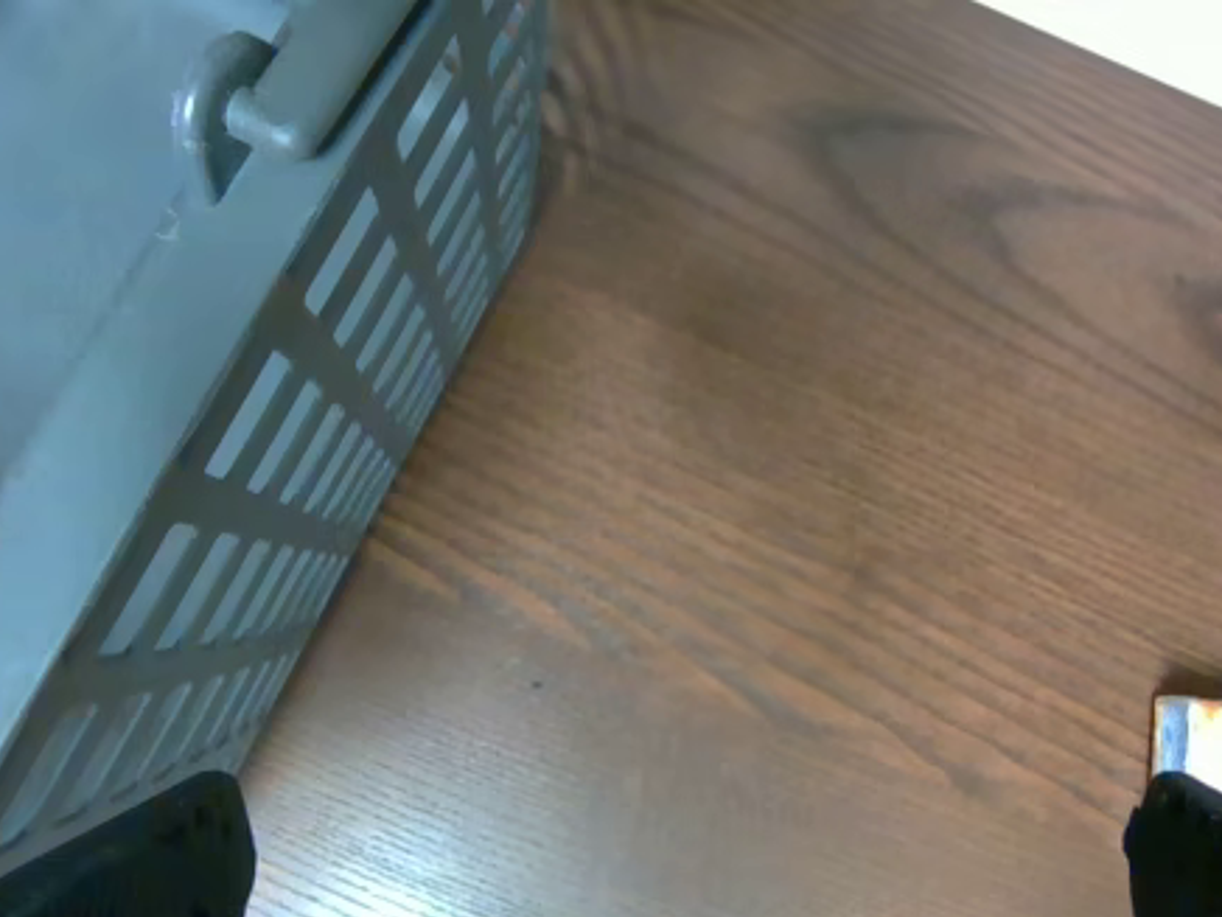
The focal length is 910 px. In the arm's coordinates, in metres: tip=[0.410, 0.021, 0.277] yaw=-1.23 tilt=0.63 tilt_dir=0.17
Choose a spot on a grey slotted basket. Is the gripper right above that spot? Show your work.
Grey slotted basket: pixel (206, 472)
Spot straight below the gripper: (596, 701)
Gap right in the picture ≈ -0.076 m
Gap up in the picture ≈ 0.049 m
Picture right, in the arm's axes = (cos(yaw), sin(yaw)) = (cos(-1.23), sin(-1.23)) = (0.334, -0.942)
Picture up, in the arm's axes = (-sin(yaw), cos(yaw)) = (0.942, 0.334)
Move = gap right * picture right + gap up * picture up = -0.076 * (0.334, -0.942) + 0.049 * (0.942, 0.334) = (0.021, 0.088) m
Goal = tip + move = (0.410, 0.021) + (0.021, 0.088) = (0.431, 0.109) m
Length of the move = sqrt(0.021^2 + 0.088^2) = 0.090 m
Lined up (within 0.02 m)? 0.090 >= 0.02, so no
